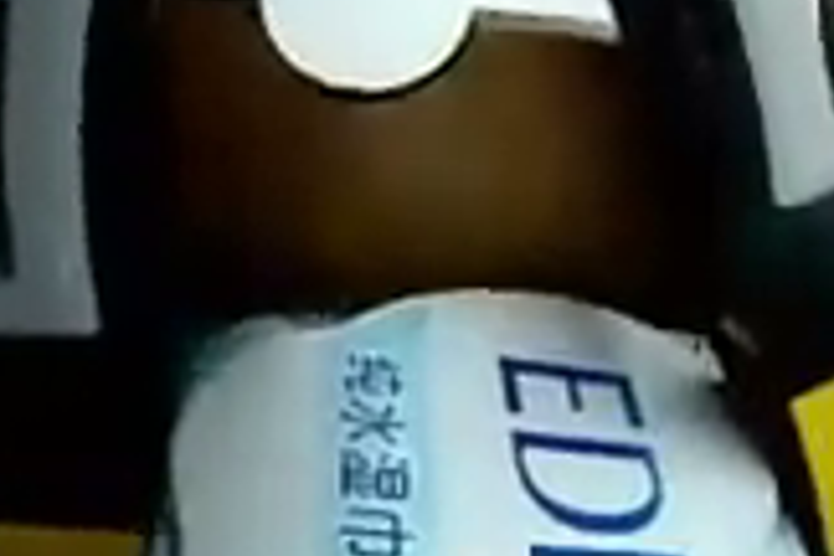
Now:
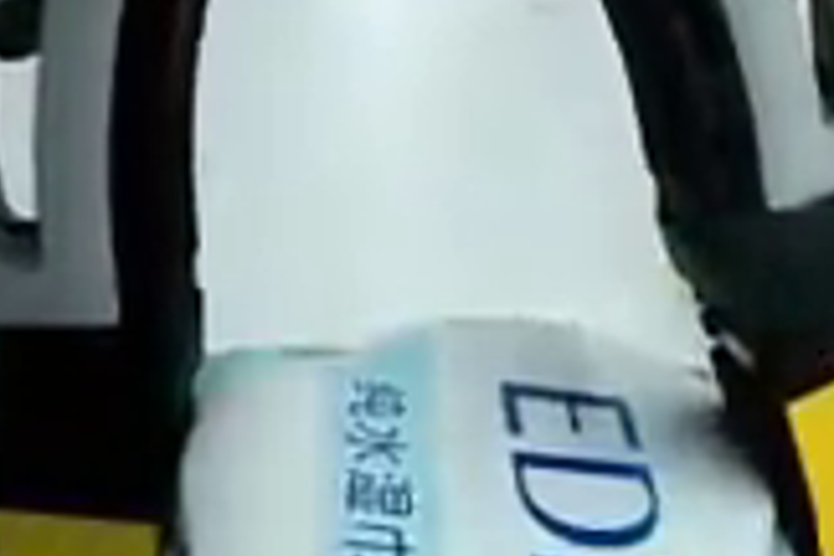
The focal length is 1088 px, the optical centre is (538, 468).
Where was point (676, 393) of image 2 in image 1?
moved
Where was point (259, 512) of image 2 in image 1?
moved
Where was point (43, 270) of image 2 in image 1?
moved
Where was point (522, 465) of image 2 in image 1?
moved
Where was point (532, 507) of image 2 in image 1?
moved
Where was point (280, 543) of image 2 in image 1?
moved
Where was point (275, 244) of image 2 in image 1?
out of view
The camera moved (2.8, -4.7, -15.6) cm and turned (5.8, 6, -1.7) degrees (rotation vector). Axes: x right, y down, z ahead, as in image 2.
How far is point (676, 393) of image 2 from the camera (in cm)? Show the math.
In image 1: it moved, so can't triangulate
Depth by eye ≈ 14.2 cm
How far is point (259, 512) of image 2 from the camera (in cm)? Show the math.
In image 1: it moved, so can't triangulate
Depth by eye ≈ 11.1 cm
